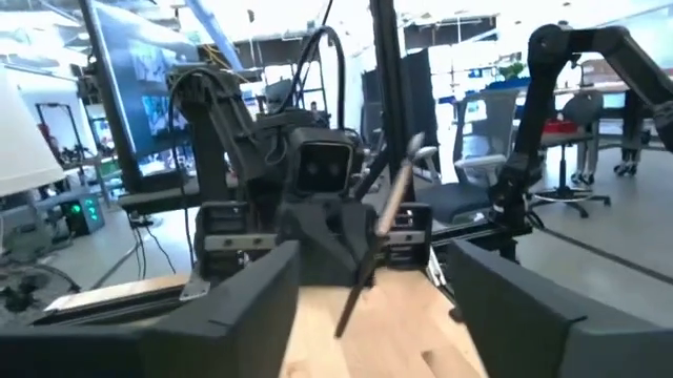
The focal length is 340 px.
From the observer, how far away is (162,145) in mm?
1095

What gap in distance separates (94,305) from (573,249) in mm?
2729

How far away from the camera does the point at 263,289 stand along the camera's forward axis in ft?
0.237

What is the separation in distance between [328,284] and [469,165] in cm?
194.0

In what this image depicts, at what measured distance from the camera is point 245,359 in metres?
0.063

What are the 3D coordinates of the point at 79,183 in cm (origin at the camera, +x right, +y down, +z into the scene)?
(-365.6, -13.0, 474.0)

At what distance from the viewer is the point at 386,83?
2.023 feet

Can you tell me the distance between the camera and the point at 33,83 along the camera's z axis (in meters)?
4.035

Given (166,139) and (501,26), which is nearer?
(166,139)

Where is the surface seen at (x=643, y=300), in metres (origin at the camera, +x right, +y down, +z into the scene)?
(1.585, 0.567, 1.759)

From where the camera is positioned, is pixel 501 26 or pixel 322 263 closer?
pixel 322 263

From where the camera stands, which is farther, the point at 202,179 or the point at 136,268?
the point at 136,268

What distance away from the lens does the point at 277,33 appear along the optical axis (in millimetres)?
4854

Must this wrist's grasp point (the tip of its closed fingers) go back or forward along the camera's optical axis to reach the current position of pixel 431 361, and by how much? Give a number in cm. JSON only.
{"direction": "forward", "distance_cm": 31.1}

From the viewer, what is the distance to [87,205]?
4.378 meters

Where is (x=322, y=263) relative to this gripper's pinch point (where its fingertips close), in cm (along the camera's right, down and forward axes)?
(-2.1, 2.5, 10.2)

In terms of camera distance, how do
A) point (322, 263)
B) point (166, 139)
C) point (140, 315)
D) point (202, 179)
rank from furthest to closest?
1. point (166, 139)
2. point (140, 315)
3. point (202, 179)
4. point (322, 263)

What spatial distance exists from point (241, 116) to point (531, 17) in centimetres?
526.7

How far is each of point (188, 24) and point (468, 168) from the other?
4.026 m

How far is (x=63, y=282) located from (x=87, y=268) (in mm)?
1215

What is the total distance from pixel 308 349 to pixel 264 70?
500.8cm

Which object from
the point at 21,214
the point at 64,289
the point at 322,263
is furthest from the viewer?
the point at 21,214

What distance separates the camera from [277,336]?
0.081 metres

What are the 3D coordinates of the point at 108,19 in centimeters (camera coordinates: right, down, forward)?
(-62.7, -47.2, 91.6)

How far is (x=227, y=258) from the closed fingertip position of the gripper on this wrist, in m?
0.172

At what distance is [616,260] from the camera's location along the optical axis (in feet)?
7.077

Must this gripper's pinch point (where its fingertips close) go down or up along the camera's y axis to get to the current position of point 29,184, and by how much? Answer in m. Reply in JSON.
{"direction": "up", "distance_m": 0.028}
